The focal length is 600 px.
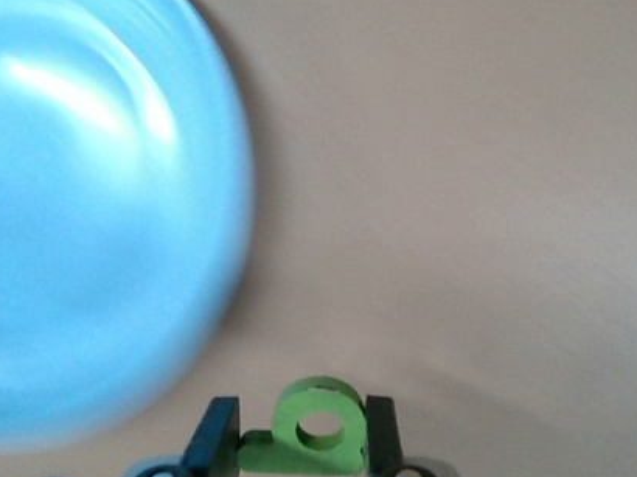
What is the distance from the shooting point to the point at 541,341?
0.758ft

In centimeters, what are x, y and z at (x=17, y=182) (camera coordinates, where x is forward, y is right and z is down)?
(23.6, -11.7, -2.2)

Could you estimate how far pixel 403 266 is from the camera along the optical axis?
233 millimetres

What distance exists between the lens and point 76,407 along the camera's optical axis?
0.223 m

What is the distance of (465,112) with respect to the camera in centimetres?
22.6

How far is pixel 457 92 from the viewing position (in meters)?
0.226

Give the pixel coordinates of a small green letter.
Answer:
(317, 432)

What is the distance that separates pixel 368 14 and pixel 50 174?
0.449 ft

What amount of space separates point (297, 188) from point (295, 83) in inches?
1.59

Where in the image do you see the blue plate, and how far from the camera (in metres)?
(22, 156), 0.235 metres

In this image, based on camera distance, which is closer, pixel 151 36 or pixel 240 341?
pixel 151 36

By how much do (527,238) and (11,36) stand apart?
0.212m

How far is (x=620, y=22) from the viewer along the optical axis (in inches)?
8.66

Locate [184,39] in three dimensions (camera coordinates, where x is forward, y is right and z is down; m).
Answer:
(0.212, -0.047, -0.070)

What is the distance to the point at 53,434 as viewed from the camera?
0.813 ft

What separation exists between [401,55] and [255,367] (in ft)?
0.438

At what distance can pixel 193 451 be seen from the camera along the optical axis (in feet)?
0.437
